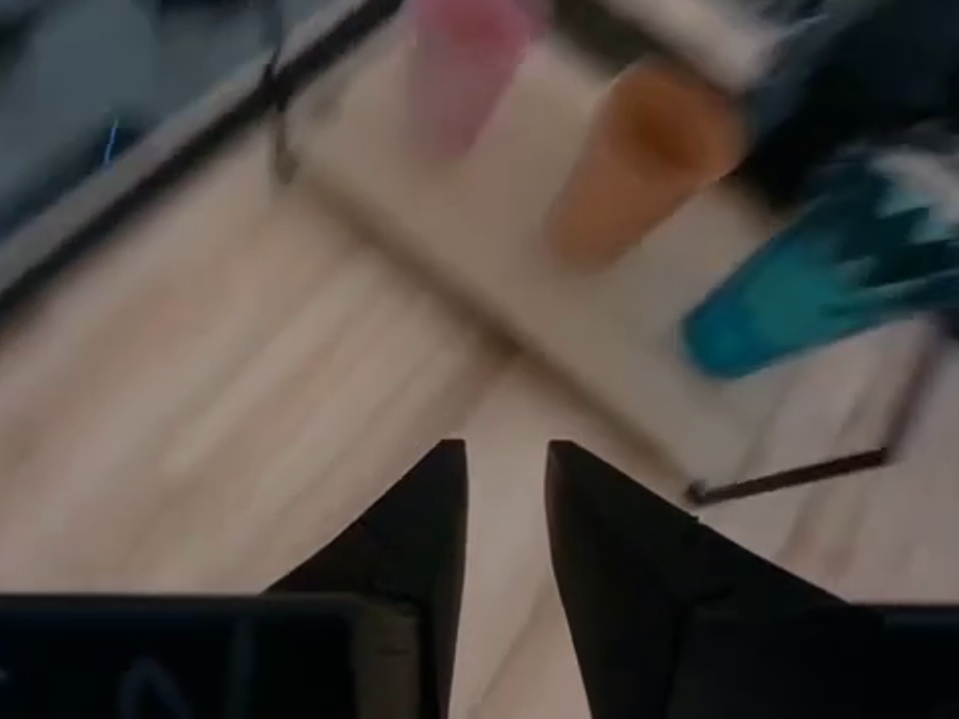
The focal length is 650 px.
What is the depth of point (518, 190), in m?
0.490
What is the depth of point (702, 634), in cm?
5.5
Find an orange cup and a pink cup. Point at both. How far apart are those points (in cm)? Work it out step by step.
Orange cup: at (664, 146), depth ≈ 39.8 cm
Pink cup: at (474, 32), depth ≈ 40.7 cm
Difference in the image plane ≈ 13.9 cm
Depth difference = 40.7 - 39.8 = 0.9 cm
Total distance = sqrt(difference in the image plane^2 + depth difference^2) = sqrt(13.9^2 + 0.9^2) = 13.9 cm
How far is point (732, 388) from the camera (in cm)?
47.2
